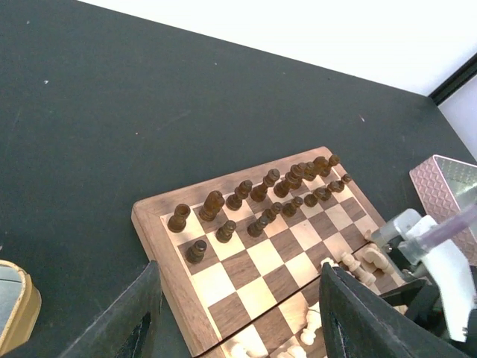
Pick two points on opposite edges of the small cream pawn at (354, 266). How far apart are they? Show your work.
Actual size ~ 4.1 cm
Edge pixels: (342, 254), (371, 283)
Apparent size = sqrt((371 - 342)**2 + (283 - 254)**2) = 41 px
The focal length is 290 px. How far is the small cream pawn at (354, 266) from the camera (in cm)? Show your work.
Distance = focal length * actual size / apparent size = 290 * 4.1 / 41 = 29.0 cm
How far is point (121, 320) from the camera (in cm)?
6.7
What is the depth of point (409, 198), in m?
0.481
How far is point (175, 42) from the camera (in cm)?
48.0
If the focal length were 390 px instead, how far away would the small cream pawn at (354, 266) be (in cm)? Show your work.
Distance = focal length * actual size / apparent size = 390 * 4.1 / 41 = 39.0 cm
